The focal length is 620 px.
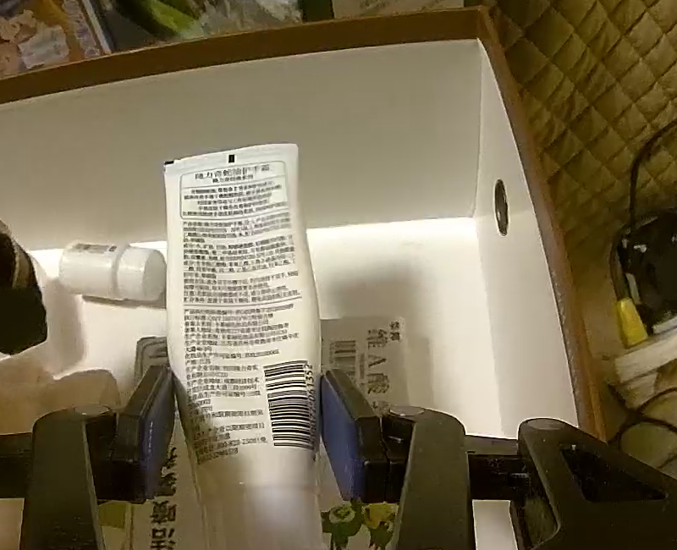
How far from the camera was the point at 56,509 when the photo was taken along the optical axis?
0.065 meters

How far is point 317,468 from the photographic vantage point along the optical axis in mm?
139

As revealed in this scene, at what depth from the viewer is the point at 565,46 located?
17.12 inches

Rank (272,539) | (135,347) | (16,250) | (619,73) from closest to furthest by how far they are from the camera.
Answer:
(272,539) < (16,250) < (135,347) < (619,73)

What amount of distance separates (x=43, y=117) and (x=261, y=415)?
175mm

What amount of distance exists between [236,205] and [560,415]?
10.4 cm

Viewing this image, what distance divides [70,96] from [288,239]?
0.129 m

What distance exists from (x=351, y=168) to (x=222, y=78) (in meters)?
0.071

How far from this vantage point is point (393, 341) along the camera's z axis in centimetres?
24.5

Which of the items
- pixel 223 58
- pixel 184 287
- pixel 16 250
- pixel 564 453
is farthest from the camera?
pixel 223 58

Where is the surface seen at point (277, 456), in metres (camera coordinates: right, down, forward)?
(-0.013, 0.040, 0.135)

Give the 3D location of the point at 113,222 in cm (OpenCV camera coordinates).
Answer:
(-11.1, -2.5, 30.2)

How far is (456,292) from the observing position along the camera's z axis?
0.282 meters

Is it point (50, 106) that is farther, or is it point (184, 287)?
point (50, 106)

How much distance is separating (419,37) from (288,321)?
4.77 inches

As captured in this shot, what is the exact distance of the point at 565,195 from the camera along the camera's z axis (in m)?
0.568

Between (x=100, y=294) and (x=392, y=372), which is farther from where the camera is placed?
(x=100, y=294)

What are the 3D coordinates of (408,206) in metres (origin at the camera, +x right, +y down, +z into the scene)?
(0.033, -0.031, 0.295)

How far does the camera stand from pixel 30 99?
23.1cm

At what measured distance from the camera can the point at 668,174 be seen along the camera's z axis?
0.548 metres

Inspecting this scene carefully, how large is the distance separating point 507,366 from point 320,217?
11.6cm

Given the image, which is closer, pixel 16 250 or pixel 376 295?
pixel 16 250

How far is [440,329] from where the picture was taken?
0.274 meters
